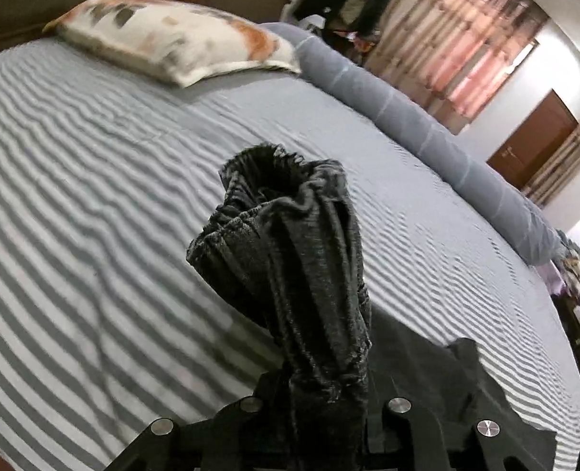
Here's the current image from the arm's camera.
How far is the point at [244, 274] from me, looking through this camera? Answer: Its depth is about 9.9 centimetres.
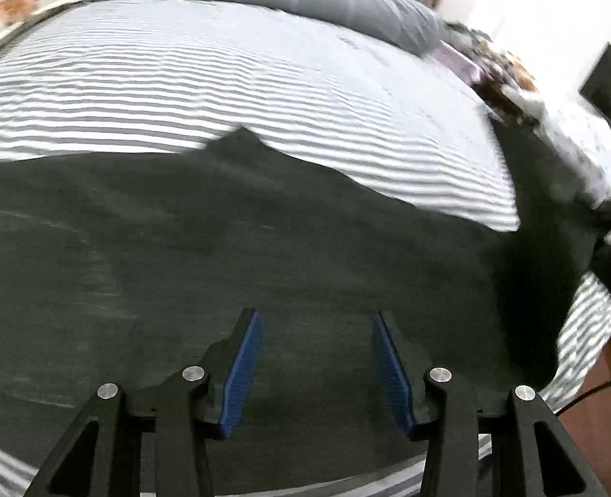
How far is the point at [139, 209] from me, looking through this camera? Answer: Its depth is about 17.0 centimetres.
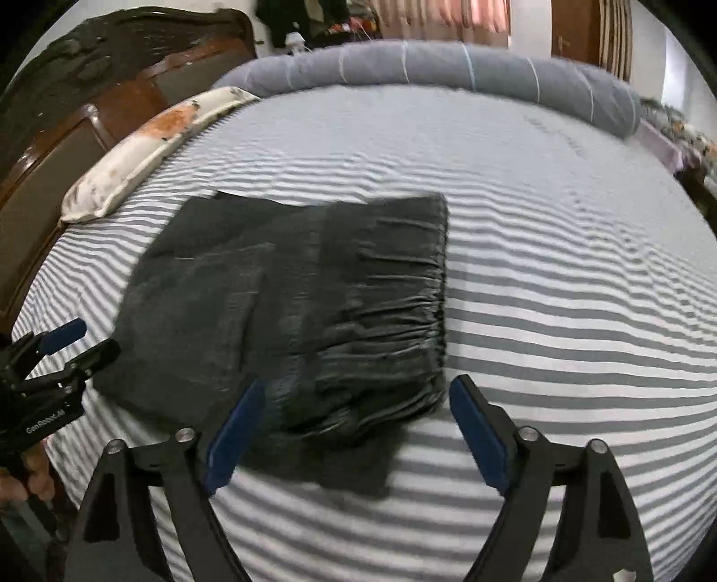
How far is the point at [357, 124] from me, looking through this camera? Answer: Its depth is about 40.7 centimetres.
